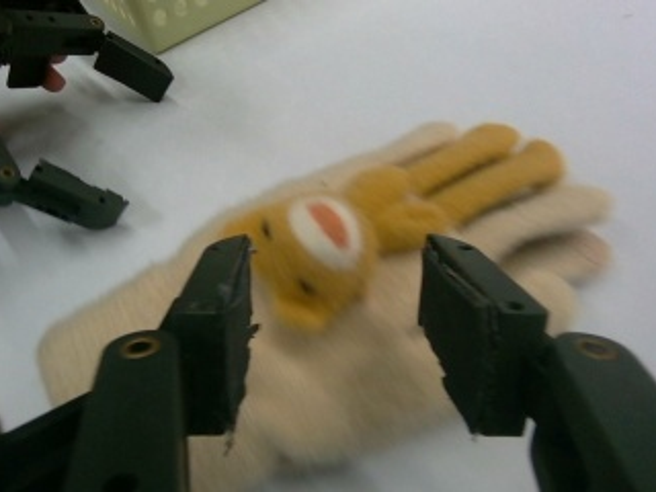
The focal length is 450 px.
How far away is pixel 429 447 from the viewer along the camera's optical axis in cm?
15.0

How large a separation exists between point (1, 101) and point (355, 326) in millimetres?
273

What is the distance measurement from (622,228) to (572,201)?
0.025 metres

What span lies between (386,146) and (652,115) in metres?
0.129

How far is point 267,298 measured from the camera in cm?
16.0

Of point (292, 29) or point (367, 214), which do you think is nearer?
point (367, 214)

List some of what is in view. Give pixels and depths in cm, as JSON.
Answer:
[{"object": "glove", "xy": [357, 390], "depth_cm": 14.7}]

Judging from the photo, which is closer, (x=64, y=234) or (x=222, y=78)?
(x=64, y=234)

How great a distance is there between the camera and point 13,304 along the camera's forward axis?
18.7cm

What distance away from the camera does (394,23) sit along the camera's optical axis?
0.930 feet

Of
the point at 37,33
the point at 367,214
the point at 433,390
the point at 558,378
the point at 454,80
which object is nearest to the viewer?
the point at 558,378

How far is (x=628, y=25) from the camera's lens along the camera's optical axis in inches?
10.49

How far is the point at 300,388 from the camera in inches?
5.85

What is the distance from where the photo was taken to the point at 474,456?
14.8 cm

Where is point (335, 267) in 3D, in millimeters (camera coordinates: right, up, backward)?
(2, -7, -150)

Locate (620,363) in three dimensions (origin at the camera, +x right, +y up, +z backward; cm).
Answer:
(4.2, -1.7, -6.7)

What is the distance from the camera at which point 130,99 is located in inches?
10.30

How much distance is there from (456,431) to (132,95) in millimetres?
250
